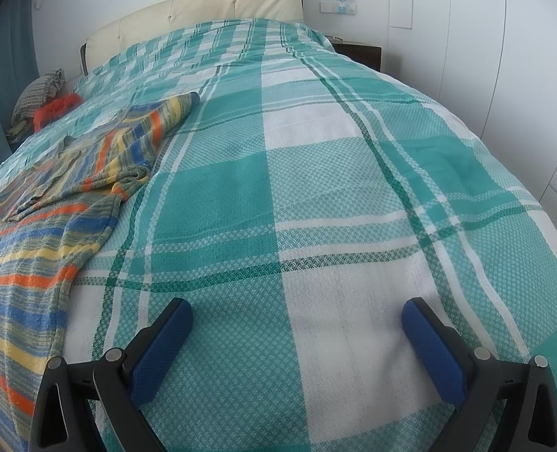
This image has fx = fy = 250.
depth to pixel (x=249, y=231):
13.2 cm
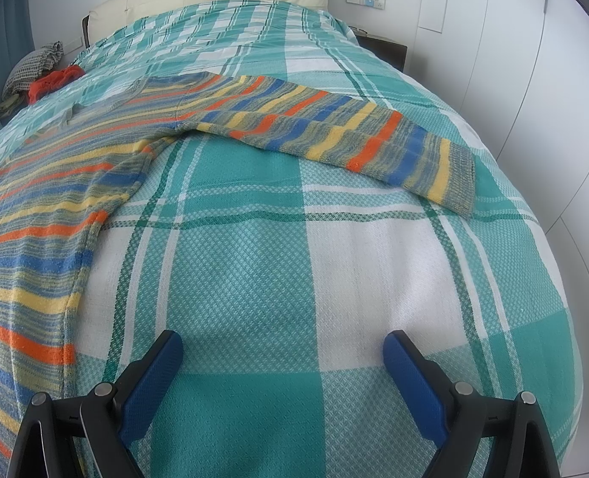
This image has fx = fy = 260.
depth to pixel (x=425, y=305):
11.6 cm
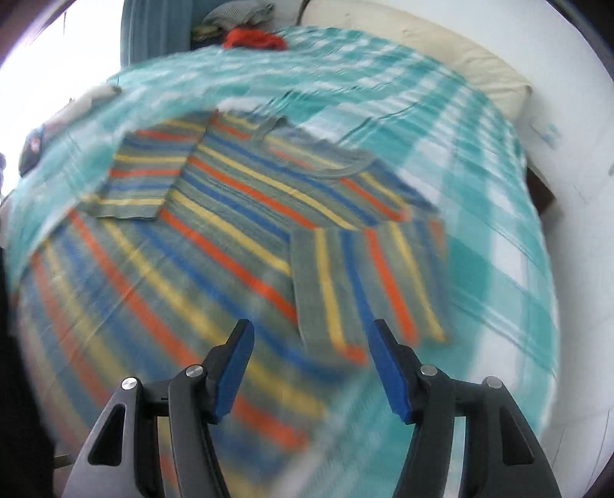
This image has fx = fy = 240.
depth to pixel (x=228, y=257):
19.0 cm
